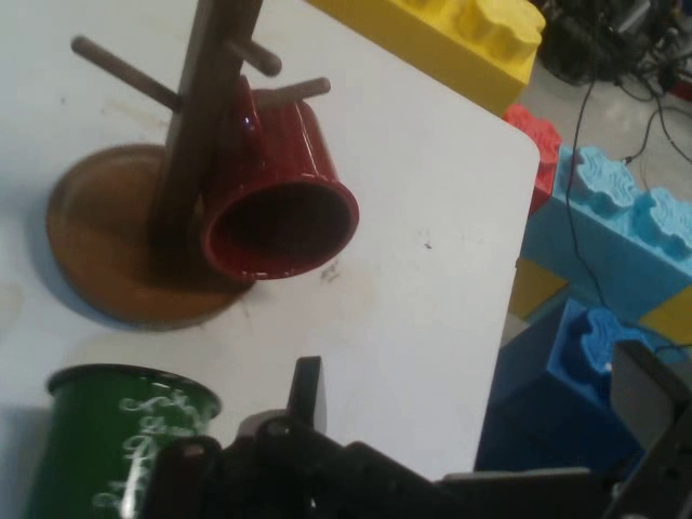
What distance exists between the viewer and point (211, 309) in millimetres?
439

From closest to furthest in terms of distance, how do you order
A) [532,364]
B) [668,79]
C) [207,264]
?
[207,264]
[532,364]
[668,79]

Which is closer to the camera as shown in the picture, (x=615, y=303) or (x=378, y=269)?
(x=378, y=269)

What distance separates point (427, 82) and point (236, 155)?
15.24 inches

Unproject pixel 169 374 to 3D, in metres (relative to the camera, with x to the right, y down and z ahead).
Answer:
(-0.089, 0.058, 0.329)

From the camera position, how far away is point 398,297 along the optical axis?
0.531m

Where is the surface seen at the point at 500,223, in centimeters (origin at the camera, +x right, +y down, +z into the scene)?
(14.8, -3.4, 63.5)

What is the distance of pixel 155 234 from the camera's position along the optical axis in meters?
0.443

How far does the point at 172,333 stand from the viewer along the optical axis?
43.4 cm

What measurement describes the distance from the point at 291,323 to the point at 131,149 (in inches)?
6.86

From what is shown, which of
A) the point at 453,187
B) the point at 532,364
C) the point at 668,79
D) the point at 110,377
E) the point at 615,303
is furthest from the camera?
the point at 668,79

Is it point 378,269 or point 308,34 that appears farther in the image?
point 308,34

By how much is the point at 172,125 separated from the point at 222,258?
0.088 meters

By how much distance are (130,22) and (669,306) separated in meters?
1.055

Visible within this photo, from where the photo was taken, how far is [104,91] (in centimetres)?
52.8

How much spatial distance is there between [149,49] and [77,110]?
0.104 metres

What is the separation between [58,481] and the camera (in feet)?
0.986

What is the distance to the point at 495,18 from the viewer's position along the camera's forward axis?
3.200 ft

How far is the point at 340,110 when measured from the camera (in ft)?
2.076

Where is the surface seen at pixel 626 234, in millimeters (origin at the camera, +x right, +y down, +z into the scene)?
(486, -43, 1146)

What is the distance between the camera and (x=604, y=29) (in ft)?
6.598

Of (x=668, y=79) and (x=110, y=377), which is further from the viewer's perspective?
(x=668, y=79)

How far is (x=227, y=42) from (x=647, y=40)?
2.128 metres
